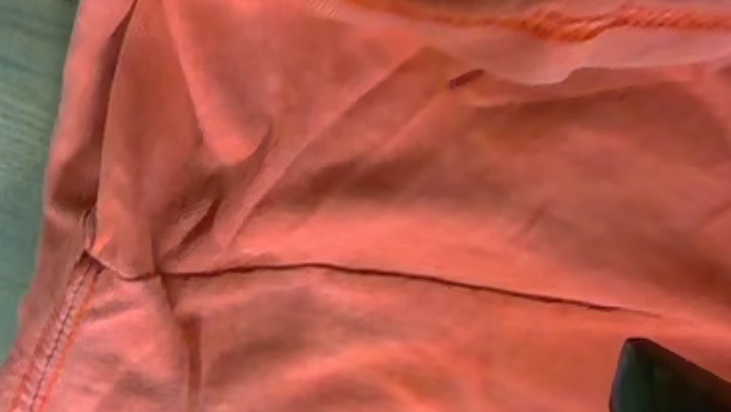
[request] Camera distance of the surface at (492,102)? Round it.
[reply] 15 cm
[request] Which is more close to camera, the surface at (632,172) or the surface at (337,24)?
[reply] the surface at (337,24)
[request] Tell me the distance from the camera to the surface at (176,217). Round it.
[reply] 15 cm
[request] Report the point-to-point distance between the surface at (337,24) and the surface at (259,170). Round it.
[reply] 4 cm
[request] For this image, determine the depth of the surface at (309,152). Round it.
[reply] 15 cm
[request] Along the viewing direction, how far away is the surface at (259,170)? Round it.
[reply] 15 cm
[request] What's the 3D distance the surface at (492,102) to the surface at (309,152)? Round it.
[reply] 4 cm
